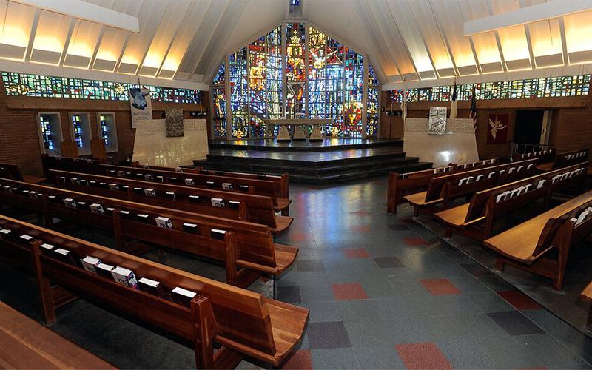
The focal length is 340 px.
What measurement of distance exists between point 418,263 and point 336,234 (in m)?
1.16

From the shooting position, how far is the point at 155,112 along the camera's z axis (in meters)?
13.5

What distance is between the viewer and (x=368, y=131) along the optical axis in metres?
16.6

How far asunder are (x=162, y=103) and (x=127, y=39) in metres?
2.97

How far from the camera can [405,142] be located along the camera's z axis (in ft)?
33.3

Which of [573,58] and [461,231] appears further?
[573,58]

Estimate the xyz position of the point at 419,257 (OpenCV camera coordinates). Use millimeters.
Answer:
(1343, 782, 3672)

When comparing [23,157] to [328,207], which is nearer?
[328,207]

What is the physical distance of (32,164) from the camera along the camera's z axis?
30.6ft

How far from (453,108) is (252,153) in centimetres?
738

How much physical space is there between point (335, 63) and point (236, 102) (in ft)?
16.9

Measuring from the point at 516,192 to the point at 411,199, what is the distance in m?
1.37

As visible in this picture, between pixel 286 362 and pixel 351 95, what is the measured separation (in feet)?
51.4

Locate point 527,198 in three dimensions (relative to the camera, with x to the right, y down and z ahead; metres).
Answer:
(2.99, 0.18, 4.38)

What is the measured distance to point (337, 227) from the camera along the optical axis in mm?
4668

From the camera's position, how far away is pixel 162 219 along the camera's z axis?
274 centimetres

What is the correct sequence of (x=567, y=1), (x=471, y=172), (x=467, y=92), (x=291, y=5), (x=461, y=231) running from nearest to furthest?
(x=461, y=231) → (x=471, y=172) → (x=567, y=1) → (x=467, y=92) → (x=291, y=5)

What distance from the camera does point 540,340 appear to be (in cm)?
225

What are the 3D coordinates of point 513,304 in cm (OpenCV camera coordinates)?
(174, 96, 271)

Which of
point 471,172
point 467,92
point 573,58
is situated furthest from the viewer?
point 467,92

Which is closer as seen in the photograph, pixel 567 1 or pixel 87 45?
pixel 567 1

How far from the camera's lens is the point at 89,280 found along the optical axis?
200 centimetres

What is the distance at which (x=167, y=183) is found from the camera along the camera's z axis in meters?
5.01
